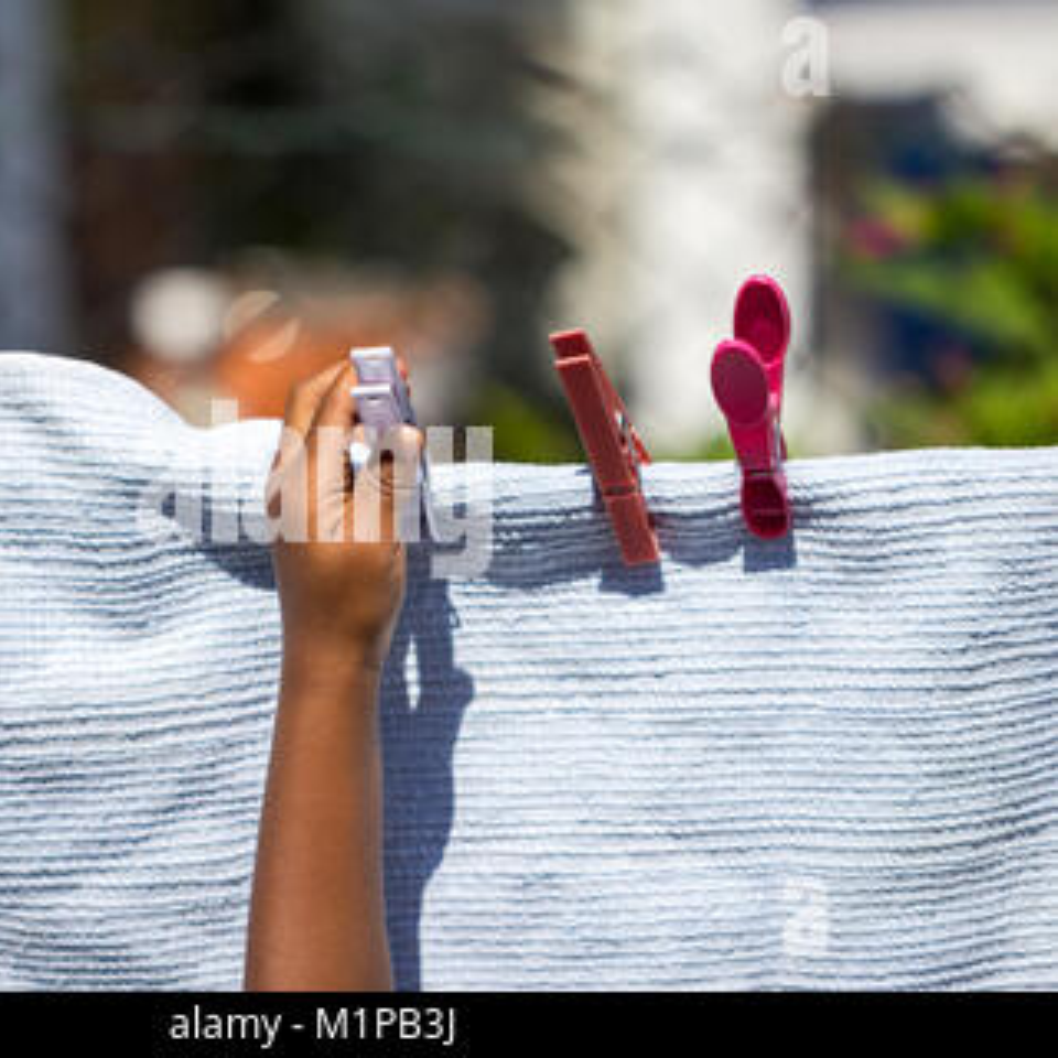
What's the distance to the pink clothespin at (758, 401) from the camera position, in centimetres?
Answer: Approximately 80.0 cm
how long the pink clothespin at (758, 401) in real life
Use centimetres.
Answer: Approximately 8.0 cm
